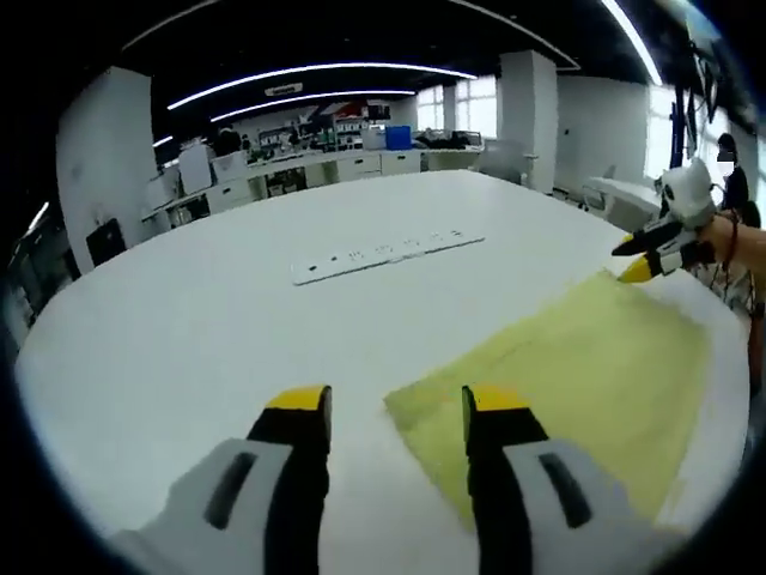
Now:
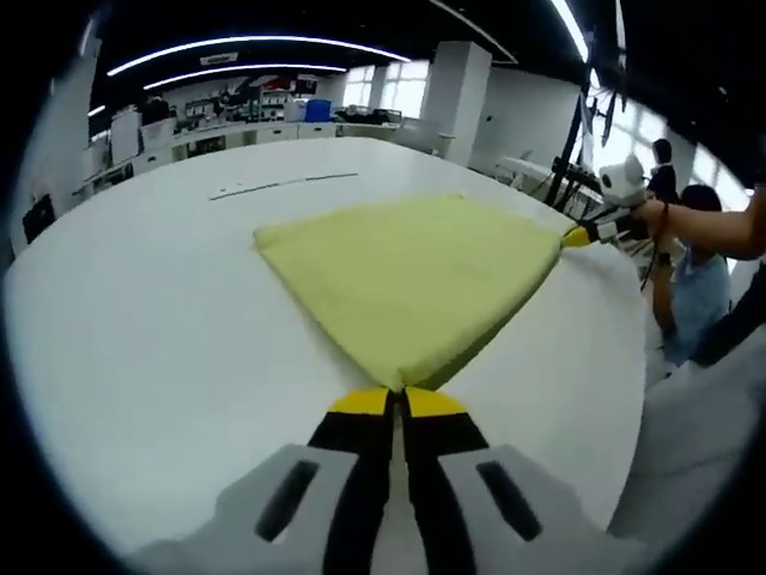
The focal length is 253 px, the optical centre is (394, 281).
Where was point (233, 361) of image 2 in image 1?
out of view
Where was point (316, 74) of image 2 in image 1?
[386, 99]
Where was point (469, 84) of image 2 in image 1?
[540, 97]
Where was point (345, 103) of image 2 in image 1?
[420, 126]
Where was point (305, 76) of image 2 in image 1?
[375, 101]
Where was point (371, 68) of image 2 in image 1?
[439, 89]
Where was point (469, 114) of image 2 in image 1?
[547, 129]
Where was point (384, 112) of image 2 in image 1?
[462, 133]
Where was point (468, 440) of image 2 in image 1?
on the gripper
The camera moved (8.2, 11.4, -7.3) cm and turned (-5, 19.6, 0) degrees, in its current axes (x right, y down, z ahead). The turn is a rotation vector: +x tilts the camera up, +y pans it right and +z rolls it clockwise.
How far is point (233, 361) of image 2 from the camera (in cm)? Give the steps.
Match in image 1: out of view, so can't triangulate
Depth by eye ≈ 12.6 cm
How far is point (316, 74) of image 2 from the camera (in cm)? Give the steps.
Match in image 1: (386, 99)
Lens distortion: too large to triangulate
Depth by eye ≈ 536.5 cm
